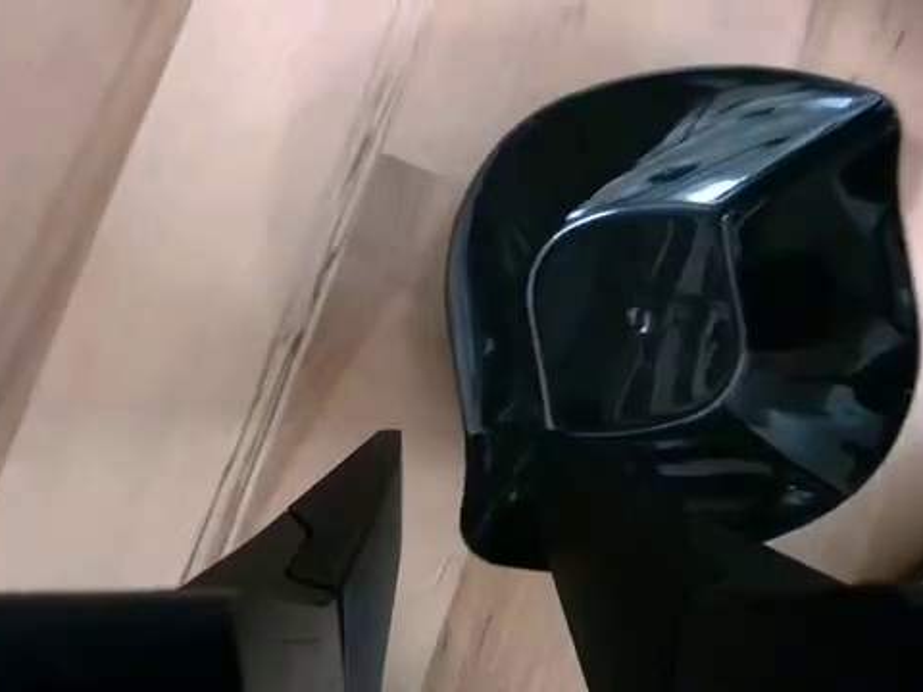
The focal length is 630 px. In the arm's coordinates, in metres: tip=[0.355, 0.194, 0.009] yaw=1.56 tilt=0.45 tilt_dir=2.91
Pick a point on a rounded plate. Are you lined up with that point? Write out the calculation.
Rounded plate: at (685, 310)
Spot straight below the gripper: (478, 451)
Error right in the image ≈ 0.036 m
Error up in the image ≈ 0.024 m
Image right, in the arm's axes = (cos(yaw), sin(yaw)) = (cos(1.56), sin(1.56)) = (0.011, 1.000)
Image up, in the arm's axes = (-sin(yaw), cos(yaw)) = (-1.000, 0.011)
Move = error right × image right + error up × image up = 0.036 × (0.011, 1.000) + 0.024 × (-1.000, 0.011) = (-0.024, 0.036) m
New position = tip + move = (0.355, 0.194) + (-0.024, 0.036) = (0.331, 0.230) m
Length of the move = √((-0.024)² + 0.036²) = 0.043 m
Lined up (within 0.02 m)? 0.043 ≥ 0.02, so no
